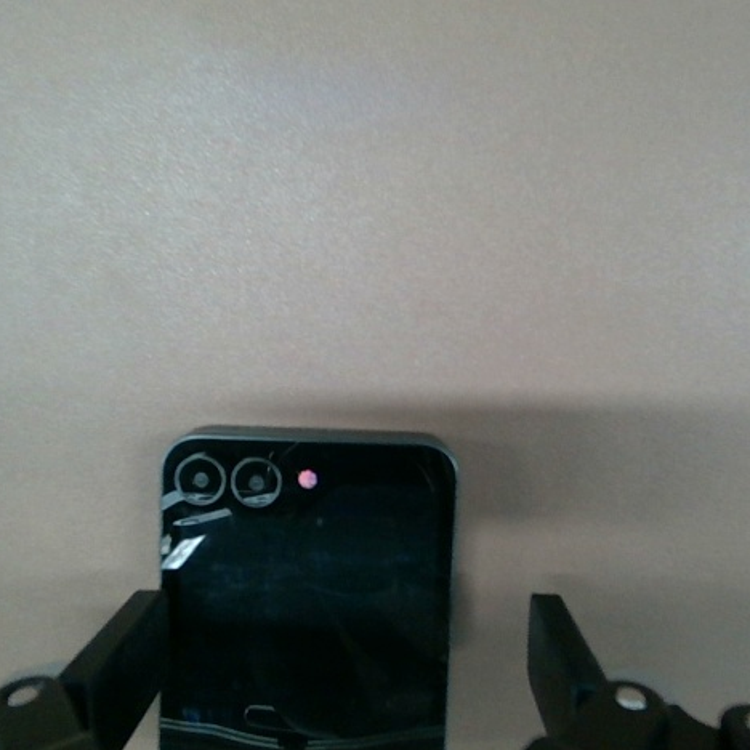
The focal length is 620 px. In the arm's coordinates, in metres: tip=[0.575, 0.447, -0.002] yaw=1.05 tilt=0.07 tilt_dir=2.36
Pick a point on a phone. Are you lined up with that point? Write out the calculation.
Phone: pixel (306, 537)
Spot straight below the gripper: (354, 609)
Gap right in the picture ≈ -0.010 m
Gap up in the picture ≈ 0.024 m
Picture right, in the arm's axes = (cos(yaw), sin(yaw)) = (cos(1.05), sin(1.05)) = (0.498, 0.867)
Picture up, in the arm's axes = (-sin(yaw), cos(yaw)) = (-0.867, 0.498)
Move = gap right * picture right + gap up * picture up = -0.010 * (0.498, 0.867) + 0.024 * (-0.867, 0.498) = (-0.026, 0.003) m
Target = tip + move = (0.575, 0.447) + (-0.026, 0.003) = (0.549, 0.450) m
Length of the move = sqrt((-0.026)^2 + 0.003^2) = 0.026 m
Lined up (within 0.02 m)? 0.026 >= 0.02, so no
